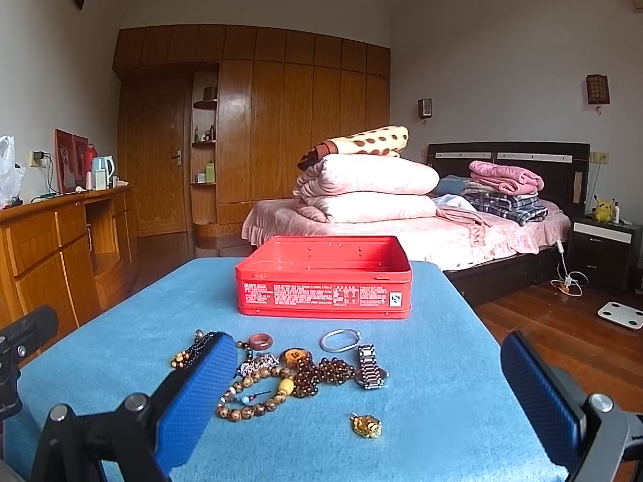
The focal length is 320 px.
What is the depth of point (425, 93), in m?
3.59
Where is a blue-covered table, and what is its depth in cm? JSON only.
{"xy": [342, 478], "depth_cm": 18.2}
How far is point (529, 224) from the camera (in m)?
1.82
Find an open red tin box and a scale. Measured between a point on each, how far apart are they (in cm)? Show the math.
Open red tin box: at (324, 285), depth ≈ 42.3 cm
Scale: at (622, 316), depth ≈ 136.8 cm
Gap across the image ≈ 154.0 cm
Depth gap = 136.8 - 42.3 = 94.5 cm
Total distance = √(gap across the image² + depth gap²) = √(154.0² + 94.5²) = 180.7 cm
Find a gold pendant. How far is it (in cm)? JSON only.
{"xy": [366, 425], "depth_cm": 22.9}
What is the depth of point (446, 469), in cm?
18.6
